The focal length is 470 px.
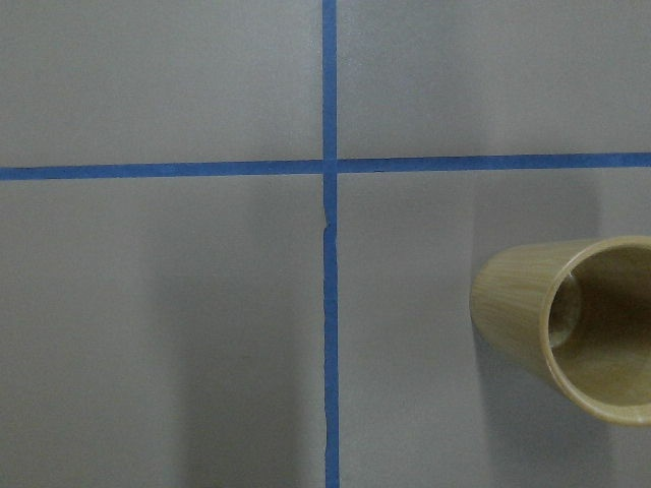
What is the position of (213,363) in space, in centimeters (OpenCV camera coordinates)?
(-8.4, 8.9, 34.7)

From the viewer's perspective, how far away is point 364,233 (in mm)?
340

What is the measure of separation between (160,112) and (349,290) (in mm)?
192

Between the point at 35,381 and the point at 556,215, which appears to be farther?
the point at 35,381

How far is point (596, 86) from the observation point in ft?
1.085

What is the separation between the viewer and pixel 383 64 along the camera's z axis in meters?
0.340

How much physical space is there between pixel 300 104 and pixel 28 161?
0.688 ft

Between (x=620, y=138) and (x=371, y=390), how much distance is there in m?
0.251

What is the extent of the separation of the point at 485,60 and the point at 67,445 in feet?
1.375

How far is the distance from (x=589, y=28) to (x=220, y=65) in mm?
265

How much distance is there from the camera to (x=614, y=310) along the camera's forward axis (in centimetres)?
29.4

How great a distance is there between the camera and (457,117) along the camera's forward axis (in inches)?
13.25

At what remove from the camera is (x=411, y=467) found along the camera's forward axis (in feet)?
1.108

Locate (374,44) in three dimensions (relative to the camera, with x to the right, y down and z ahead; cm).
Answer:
(3.5, -14.4, 34.0)

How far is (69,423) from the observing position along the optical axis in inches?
13.89

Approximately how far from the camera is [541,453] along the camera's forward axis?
1.090 ft

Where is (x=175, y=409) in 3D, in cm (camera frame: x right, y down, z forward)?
(-11.2, 12.4, 34.8)

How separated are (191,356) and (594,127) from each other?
33.3 cm

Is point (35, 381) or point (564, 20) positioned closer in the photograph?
point (564, 20)

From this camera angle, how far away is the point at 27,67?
1.163ft
